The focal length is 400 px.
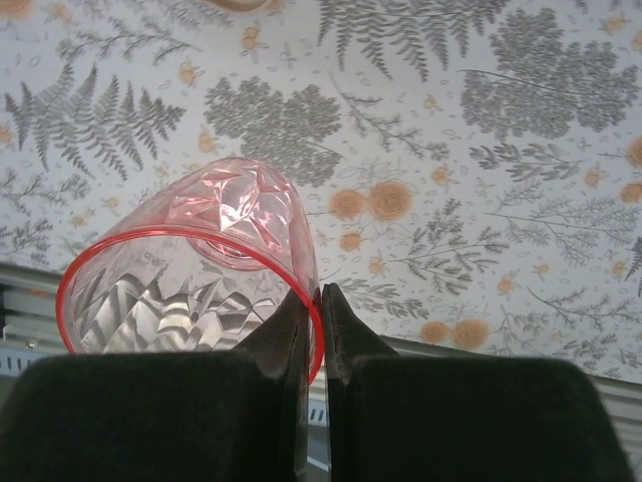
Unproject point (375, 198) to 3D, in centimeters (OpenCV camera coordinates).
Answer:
(5.0, -3.9, 37.8)

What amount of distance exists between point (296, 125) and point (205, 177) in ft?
0.634

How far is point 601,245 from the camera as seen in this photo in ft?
1.304

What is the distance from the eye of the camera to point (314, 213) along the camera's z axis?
38.4cm

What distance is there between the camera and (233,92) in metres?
0.344

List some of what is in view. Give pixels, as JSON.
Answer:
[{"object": "pink glass", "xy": [201, 271]}]

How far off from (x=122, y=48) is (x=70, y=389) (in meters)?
0.375

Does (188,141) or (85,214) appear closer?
(188,141)

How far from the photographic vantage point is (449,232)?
391 mm

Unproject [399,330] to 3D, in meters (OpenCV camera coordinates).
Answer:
(0.084, 0.100, 0.432)

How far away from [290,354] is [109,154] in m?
0.356

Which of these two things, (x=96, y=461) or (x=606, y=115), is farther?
(x=606, y=115)

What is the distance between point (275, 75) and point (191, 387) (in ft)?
1.127

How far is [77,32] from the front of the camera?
1.070 ft

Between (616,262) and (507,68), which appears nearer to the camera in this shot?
(507,68)

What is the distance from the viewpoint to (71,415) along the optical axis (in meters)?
0.032

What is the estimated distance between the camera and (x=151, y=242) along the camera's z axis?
15.6cm

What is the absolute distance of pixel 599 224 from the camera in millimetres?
389
